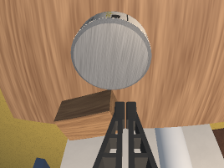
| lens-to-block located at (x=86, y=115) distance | 220 millimetres |
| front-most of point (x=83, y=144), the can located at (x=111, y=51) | the can located at (x=111, y=51) |
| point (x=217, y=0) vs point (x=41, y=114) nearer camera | point (x=217, y=0) |
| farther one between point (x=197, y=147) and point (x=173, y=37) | point (x=197, y=147) |
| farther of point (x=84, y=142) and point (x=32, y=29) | point (x=84, y=142) |
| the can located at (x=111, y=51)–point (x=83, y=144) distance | 587 millimetres |
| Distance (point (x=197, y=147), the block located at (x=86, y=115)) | 594 millimetres |
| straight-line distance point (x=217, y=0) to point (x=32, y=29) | 228 millimetres |
